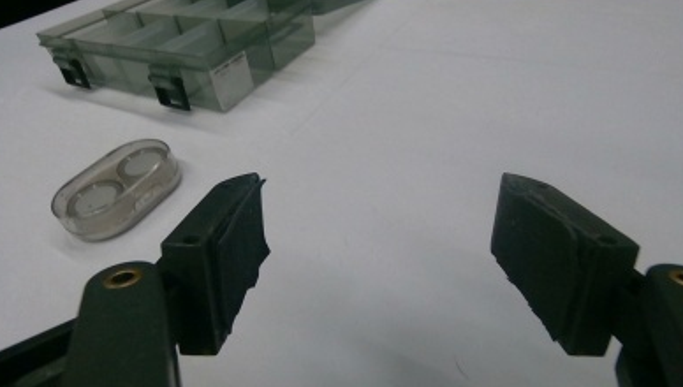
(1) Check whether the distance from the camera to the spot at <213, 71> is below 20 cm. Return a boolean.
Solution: false
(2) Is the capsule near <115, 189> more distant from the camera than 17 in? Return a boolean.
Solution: false
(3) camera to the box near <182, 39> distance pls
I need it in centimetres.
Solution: around 27.3 cm
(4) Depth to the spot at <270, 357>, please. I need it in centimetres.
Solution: around 13.8 cm
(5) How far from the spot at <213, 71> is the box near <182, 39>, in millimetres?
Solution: around 53 mm
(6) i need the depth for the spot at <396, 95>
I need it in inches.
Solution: around 10.2 in
